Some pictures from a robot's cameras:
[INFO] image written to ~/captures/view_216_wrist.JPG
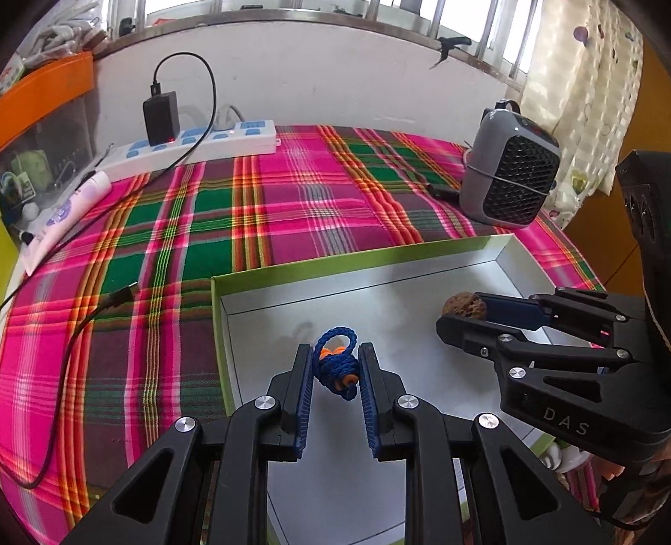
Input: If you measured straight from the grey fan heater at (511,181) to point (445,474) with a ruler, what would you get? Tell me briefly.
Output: About 265 millimeters, straight-line.
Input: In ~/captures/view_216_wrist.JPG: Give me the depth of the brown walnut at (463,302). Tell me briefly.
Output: Its depth is about 148 millimeters.
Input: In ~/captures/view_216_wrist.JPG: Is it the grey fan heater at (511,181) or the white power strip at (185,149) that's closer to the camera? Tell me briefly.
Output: That's the grey fan heater.
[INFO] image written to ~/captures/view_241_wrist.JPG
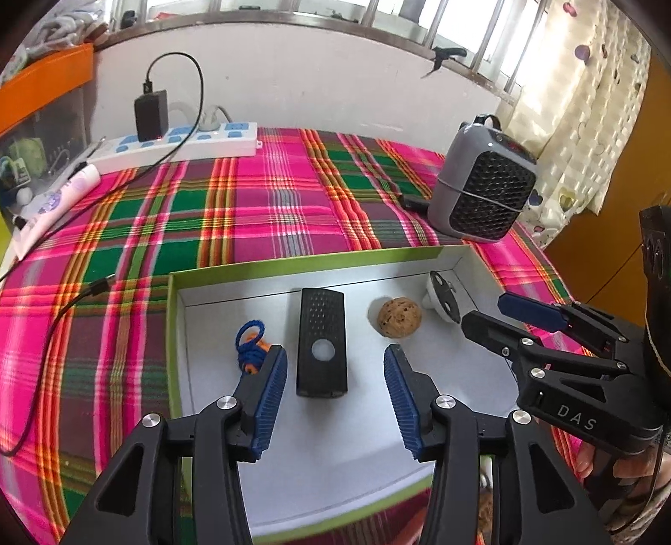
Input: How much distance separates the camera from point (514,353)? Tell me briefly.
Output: Close to 111 millimeters.
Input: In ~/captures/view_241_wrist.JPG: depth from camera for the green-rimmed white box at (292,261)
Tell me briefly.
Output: Close to 162 millimeters.
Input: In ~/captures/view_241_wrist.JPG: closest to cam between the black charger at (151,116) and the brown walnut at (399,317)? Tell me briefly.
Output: The brown walnut is closer to the camera.
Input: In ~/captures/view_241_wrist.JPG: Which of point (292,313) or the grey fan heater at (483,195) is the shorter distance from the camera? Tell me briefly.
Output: Point (292,313).
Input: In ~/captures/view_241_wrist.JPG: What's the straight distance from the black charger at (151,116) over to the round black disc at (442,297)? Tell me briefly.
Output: 387 millimeters or so.
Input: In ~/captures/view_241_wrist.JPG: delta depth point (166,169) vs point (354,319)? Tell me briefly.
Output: I'd say 79 millimeters.
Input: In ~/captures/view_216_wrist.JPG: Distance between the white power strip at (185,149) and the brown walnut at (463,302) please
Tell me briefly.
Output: roughly 327 millimeters
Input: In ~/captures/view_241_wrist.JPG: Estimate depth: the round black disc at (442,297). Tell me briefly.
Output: 186 millimeters.
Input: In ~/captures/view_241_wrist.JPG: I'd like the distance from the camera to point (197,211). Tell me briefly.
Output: I'd estimate 220 millimeters.
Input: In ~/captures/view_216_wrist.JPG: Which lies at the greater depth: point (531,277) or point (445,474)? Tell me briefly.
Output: Probably point (531,277).
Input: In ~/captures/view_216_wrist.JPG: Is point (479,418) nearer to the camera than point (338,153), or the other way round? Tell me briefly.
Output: Looks like point (479,418).
